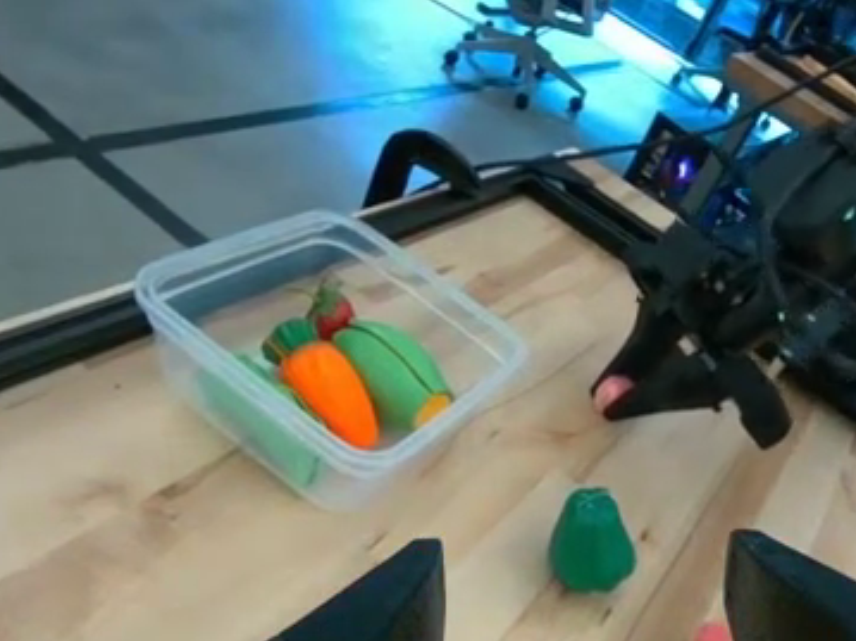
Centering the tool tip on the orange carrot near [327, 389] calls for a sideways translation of eleven centimetres left.
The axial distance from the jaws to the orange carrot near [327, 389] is thirty-two centimetres.
